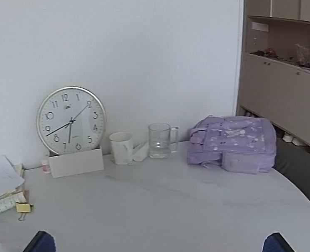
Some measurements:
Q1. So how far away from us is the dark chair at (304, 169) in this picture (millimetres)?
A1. 805 mm

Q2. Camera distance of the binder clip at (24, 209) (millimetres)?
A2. 673 mm

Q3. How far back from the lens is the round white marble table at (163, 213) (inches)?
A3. 27.3 in

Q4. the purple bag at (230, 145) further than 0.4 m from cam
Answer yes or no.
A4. yes

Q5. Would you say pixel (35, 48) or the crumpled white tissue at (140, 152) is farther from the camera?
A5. the crumpled white tissue at (140, 152)

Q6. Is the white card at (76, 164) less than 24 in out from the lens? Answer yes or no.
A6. no

